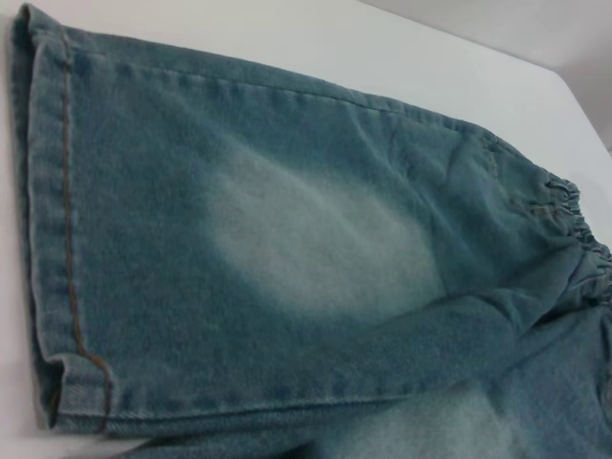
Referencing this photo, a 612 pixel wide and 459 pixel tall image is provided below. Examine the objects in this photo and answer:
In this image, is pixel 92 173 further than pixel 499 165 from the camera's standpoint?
No

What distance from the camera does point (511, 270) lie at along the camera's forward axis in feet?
1.384

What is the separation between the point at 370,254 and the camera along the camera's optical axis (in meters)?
0.337

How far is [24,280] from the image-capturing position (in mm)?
209

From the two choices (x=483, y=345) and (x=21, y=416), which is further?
(x=483, y=345)

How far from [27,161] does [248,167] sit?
0.110m

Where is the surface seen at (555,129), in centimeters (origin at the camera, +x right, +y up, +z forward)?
(29.4, 11.9, 67.8)

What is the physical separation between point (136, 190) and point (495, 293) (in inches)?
8.45

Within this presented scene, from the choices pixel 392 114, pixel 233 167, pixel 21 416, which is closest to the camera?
pixel 21 416

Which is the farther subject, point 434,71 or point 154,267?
point 434,71

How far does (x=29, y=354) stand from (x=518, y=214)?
0.386m

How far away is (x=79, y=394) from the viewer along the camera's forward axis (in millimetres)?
182

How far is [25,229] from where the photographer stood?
0.218 metres

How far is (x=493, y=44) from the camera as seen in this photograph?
0.664 m

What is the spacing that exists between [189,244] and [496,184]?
30.8 centimetres

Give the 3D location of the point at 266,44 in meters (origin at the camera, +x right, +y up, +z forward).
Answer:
(-0.022, 0.122, 0.380)

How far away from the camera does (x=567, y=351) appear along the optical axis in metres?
0.410

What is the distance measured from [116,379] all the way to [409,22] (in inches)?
18.47

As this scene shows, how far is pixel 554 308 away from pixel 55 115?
0.338 metres

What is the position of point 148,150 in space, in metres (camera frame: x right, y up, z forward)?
(-0.069, 0.038, 0.269)

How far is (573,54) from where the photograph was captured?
2.490ft

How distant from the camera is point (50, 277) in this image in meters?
0.212

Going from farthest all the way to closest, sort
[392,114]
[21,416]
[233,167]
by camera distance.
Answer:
[392,114], [233,167], [21,416]
